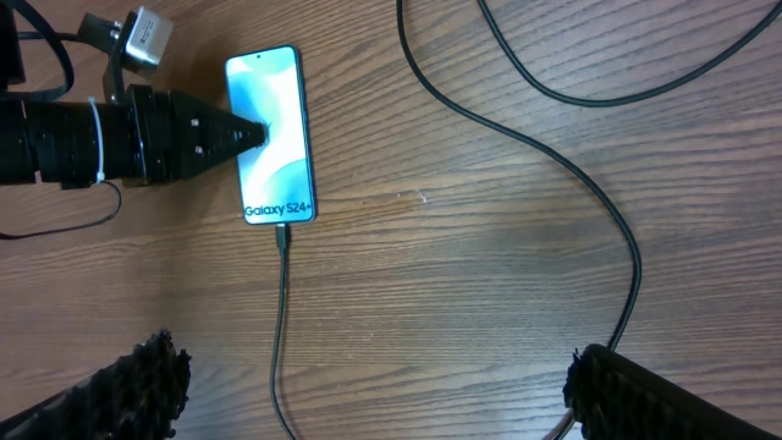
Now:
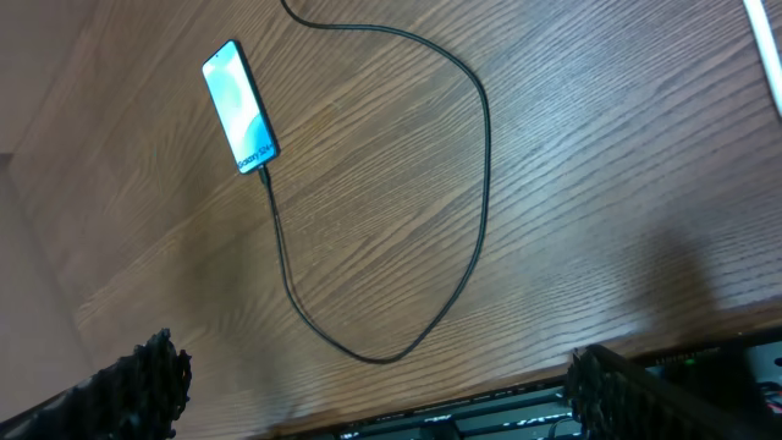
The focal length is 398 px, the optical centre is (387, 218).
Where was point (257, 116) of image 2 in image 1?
[298, 161]
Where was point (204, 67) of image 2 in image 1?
[232, 62]
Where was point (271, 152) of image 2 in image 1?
[307, 214]
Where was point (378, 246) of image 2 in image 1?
[418, 381]
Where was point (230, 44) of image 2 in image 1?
[287, 51]
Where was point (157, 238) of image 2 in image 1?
[92, 240]
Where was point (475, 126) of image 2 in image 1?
[609, 306]
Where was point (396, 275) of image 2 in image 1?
[430, 422]
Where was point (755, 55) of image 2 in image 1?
out of view
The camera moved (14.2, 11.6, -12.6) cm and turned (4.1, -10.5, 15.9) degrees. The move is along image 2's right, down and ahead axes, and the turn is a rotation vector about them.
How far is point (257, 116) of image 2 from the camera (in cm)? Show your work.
In image 1: (298, 161)
Lens distortion: small
Without the rotation = (298, 161) rotated by (-4.1, 10.5, -15.9) degrees = (364, 206)
Shift in x = 364 - 257 = 107 px
Pixels from centre = 364 - 387 = -23 px
Depth = (focal length * move right - pixels from centre * move ahead) / shift = (398 * 14.2 - (-23) * (-12.6)) / 107 = (5651.6 - 289.8) / 107 = 5361.8 / 107 = 50.1 cm
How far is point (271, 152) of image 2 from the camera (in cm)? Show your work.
In image 1: (307, 214)
Lens distortion: small
Without the rotation = (307, 214) rotated by (-4.1, 10.5, -15.9) degrees = (386, 254)
Shift in x = 386 - 271 = 115 px
Pixels from centre = 386 - 387 = -1 px
Depth = (focal length * move right - pixels from centre * move ahead) / shift = (398 * 14.2 - (-1) * (-12.6)) / 115 = (5651.6 - 12.6) / 115 = 5639 / 115 = 49.0 cm
